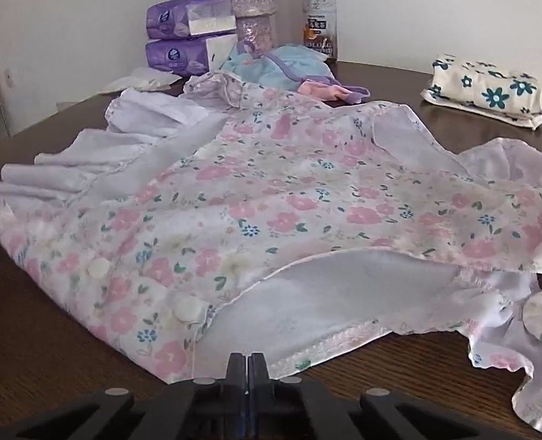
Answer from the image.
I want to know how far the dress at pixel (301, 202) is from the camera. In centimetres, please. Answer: roughly 26.3 centimetres
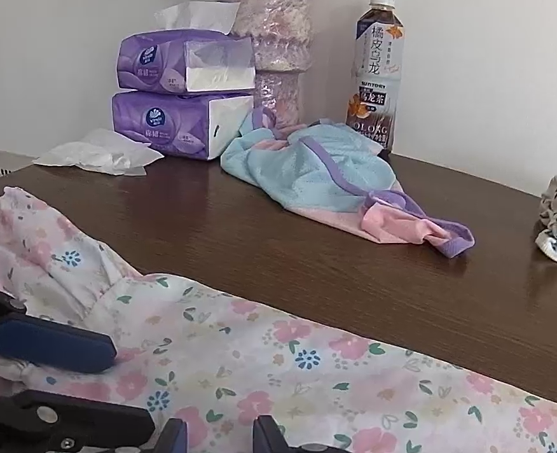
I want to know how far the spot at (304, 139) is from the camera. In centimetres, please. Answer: roughly 46.8 centimetres
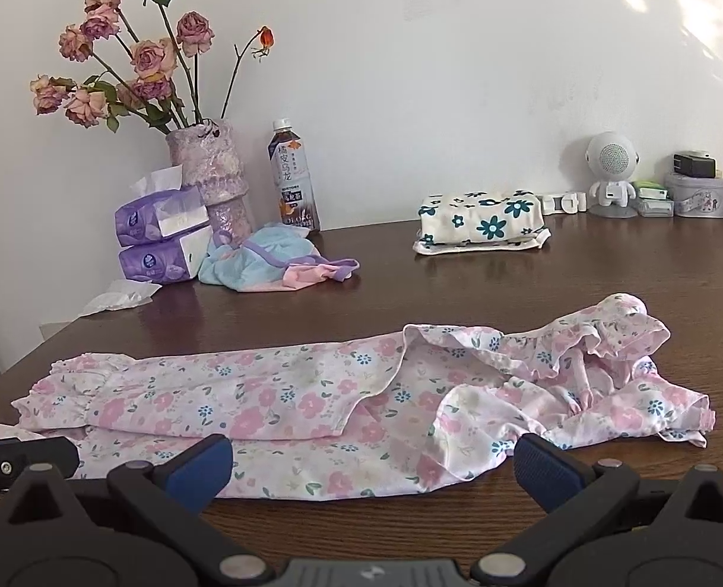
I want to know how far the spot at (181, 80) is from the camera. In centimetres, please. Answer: roughly 67.6 centimetres
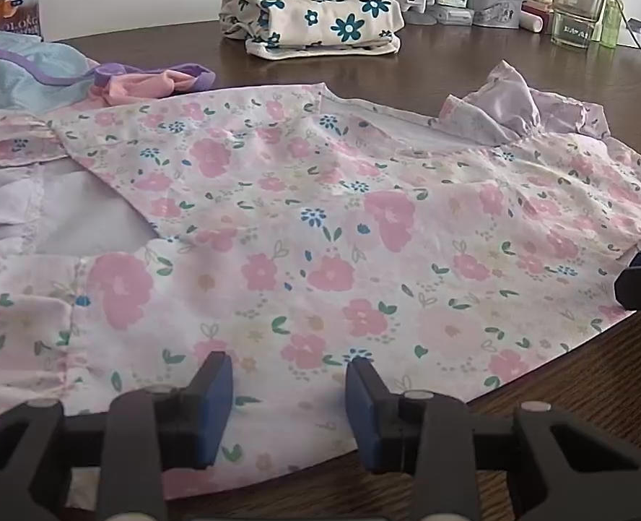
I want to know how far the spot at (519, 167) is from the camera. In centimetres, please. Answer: roughly 32.6 centimetres
